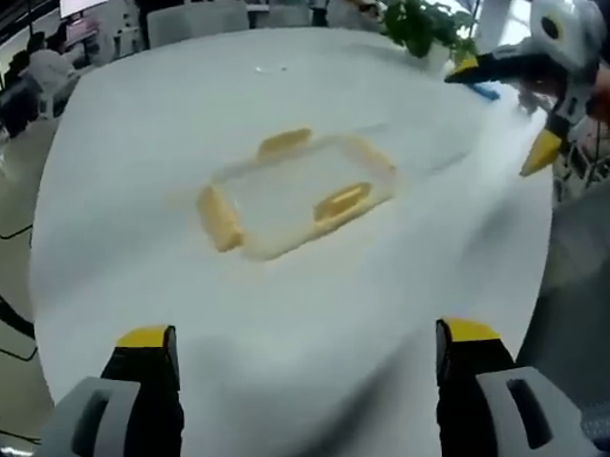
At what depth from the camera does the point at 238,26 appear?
76.4cm

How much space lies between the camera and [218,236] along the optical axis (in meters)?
0.203

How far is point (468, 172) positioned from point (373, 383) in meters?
0.314

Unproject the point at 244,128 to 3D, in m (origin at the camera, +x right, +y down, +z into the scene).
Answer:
(-0.080, -0.130, 0.305)

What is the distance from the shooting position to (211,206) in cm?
21.8

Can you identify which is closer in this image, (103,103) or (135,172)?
(135,172)

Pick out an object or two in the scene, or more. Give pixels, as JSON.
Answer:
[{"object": "clear container", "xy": [297, 193]}]

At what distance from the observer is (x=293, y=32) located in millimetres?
804

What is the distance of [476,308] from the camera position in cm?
18.3

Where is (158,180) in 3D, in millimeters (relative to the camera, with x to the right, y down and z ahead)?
(-160, -49, 236)

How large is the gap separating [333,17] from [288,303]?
1.669 meters

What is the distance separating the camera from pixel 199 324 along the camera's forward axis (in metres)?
0.159

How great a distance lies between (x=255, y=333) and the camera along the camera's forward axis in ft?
0.529

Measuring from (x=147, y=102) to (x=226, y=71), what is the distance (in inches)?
7.44

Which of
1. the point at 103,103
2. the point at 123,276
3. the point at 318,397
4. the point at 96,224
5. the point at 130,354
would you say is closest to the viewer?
the point at 130,354

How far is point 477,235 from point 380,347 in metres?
0.176

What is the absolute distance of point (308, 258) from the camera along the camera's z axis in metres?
0.202

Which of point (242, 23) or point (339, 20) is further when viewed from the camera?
point (339, 20)
